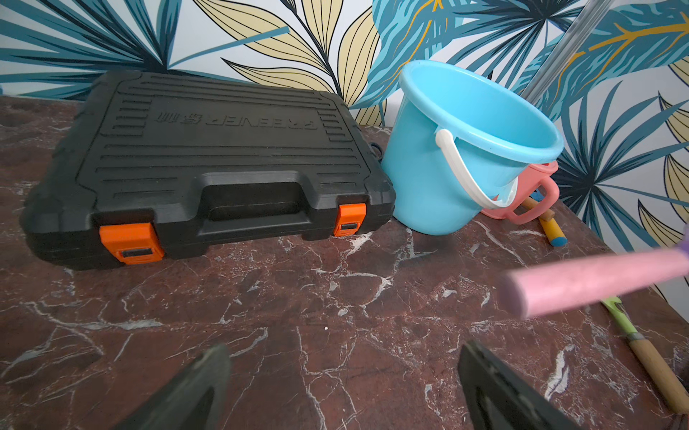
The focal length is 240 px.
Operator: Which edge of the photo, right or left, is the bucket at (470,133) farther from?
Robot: Left.
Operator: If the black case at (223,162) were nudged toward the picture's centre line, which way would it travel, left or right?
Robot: Right.
